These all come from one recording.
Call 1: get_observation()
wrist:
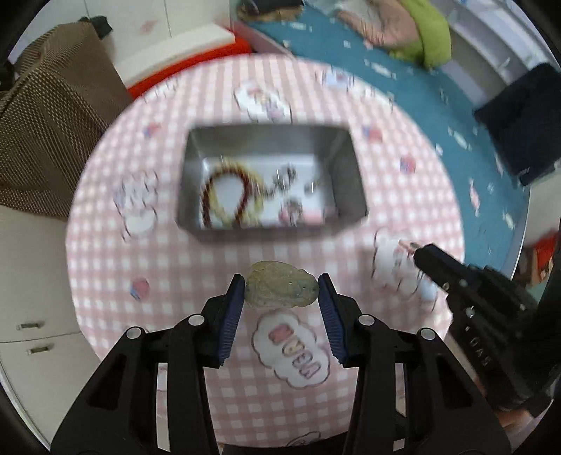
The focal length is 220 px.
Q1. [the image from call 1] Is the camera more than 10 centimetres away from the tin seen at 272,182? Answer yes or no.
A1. Yes

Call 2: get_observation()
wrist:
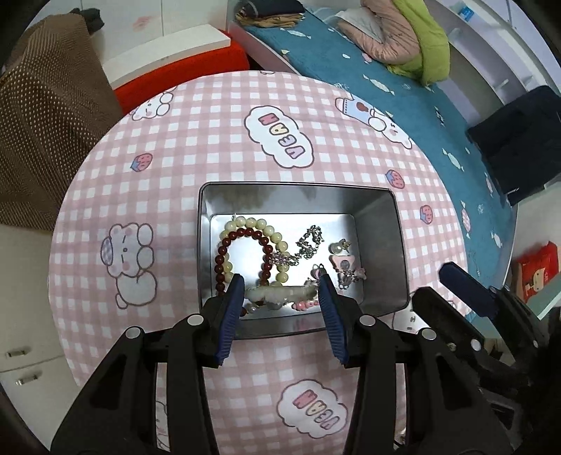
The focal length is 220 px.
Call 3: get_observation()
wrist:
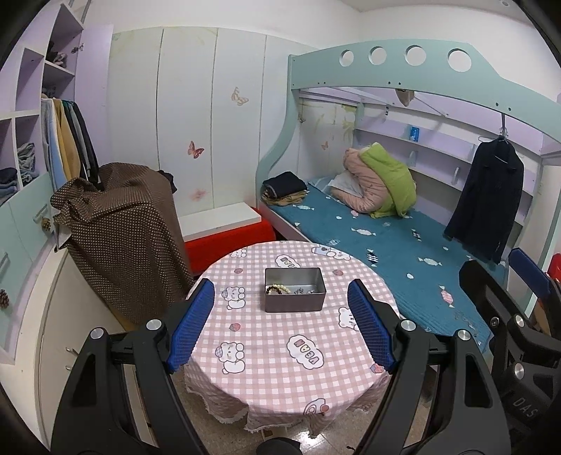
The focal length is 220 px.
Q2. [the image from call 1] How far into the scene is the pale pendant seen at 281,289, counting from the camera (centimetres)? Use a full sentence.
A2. Seen from the camera, the pale pendant seen at 281,289 lies at a depth of 12.1 centimetres.

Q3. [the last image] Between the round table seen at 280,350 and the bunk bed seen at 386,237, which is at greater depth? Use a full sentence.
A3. As for the round table seen at 280,350 and the bunk bed seen at 386,237, the farther away is the bunk bed.

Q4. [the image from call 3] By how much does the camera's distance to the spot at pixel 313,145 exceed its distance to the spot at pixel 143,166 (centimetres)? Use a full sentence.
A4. Along the optical axis, the spot at pixel 313,145 is offset behind the spot at pixel 143,166 by 90.8 centimetres.

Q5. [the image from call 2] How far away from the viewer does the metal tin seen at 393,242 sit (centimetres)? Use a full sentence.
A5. The scene depth at the metal tin seen at 393,242 is 15.4 centimetres.

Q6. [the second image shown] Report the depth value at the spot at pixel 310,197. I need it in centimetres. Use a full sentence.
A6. From where the picture was taken, the spot at pixel 310,197 is about 16.2 centimetres away.

